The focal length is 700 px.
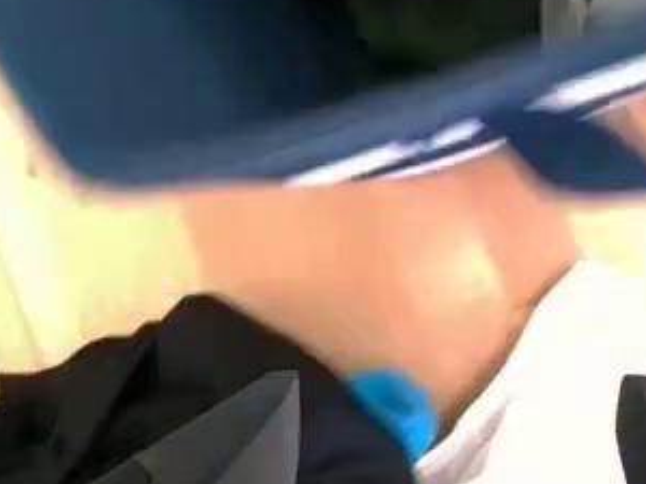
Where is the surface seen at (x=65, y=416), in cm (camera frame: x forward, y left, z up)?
(28.7, 10.1, -7.0)

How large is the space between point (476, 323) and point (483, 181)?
0.07 m

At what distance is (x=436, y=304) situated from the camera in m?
0.36

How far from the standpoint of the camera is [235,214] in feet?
1.23

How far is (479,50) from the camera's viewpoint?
32.0 cm

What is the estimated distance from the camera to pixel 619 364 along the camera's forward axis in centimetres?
34.8

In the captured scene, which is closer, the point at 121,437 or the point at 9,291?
the point at 121,437

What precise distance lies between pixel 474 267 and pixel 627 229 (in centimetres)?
8.4

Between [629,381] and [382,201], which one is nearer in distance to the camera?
[629,381]

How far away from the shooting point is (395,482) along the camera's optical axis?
0.27m

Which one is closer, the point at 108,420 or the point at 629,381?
the point at 629,381

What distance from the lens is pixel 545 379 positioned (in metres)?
0.35

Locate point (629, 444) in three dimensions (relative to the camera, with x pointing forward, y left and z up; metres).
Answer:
(0.094, -0.044, -0.029)

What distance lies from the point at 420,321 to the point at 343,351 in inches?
1.71

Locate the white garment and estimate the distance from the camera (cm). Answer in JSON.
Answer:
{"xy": [543, 470], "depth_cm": 34.5}

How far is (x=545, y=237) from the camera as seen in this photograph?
358 mm

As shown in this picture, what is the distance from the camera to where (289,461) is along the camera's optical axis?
9.5cm

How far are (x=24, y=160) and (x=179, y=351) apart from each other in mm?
172
